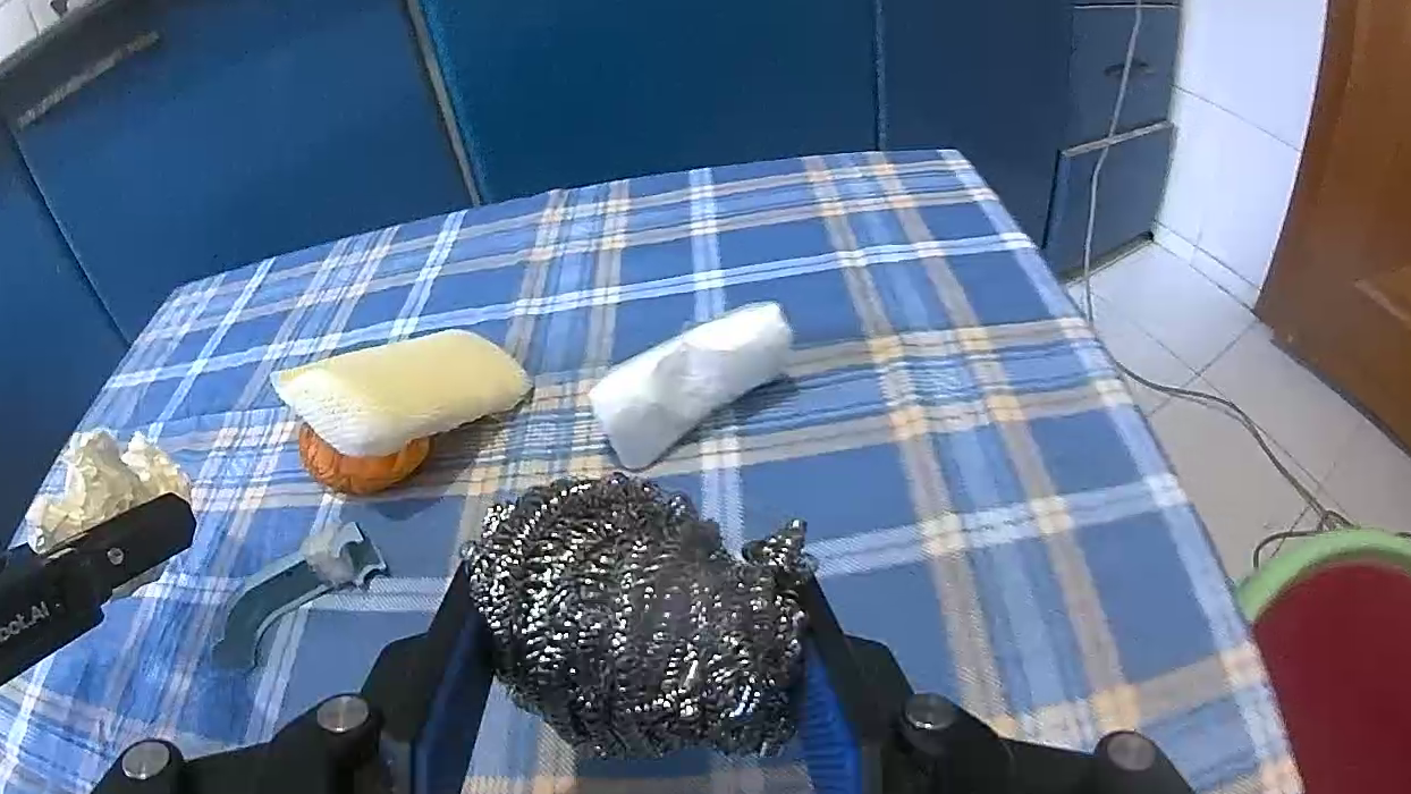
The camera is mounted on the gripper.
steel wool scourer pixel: 638,616
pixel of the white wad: 690,364
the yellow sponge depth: 23.4 cm
